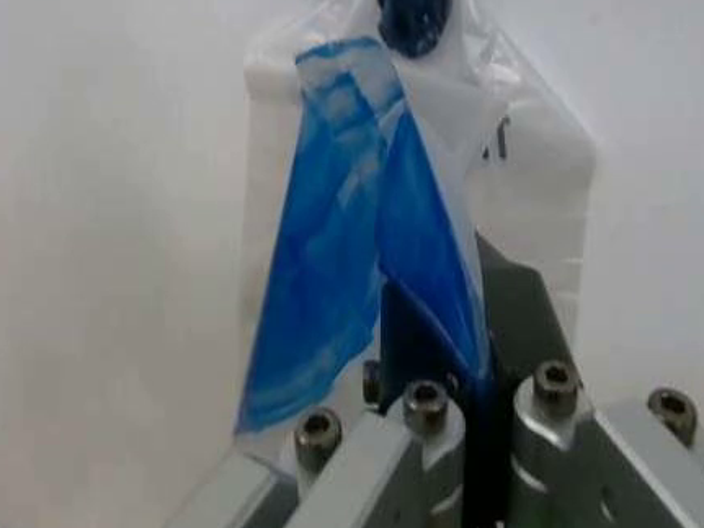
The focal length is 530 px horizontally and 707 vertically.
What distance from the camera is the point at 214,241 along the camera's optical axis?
19.01 inches

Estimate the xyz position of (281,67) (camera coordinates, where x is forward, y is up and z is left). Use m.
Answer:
(0.425, 0.117, 0.055)

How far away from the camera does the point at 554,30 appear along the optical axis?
357 mm

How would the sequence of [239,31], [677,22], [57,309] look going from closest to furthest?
[677,22] < [239,31] < [57,309]

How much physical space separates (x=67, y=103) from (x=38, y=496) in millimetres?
346

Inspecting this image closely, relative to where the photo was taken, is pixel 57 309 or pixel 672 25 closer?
pixel 672 25

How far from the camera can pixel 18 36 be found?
0.529m

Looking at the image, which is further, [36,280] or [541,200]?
[36,280]

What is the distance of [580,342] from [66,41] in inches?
19.54

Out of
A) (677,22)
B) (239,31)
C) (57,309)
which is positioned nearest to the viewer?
(677,22)

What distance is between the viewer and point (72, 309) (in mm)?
564

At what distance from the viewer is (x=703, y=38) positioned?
32.6cm

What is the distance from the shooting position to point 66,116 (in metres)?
0.523

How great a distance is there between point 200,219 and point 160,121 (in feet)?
0.243

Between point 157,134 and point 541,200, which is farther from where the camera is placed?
point 157,134

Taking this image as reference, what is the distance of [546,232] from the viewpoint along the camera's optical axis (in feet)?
1.229

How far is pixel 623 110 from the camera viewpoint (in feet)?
1.148

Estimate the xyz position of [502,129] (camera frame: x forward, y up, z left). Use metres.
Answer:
(0.369, 0.072, -0.108)

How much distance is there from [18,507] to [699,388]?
0.721 metres

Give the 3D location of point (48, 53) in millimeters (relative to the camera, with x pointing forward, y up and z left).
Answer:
(519, 150, 286)

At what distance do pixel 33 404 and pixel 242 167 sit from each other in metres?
0.349

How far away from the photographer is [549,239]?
0.375 meters

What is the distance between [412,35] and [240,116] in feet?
0.521
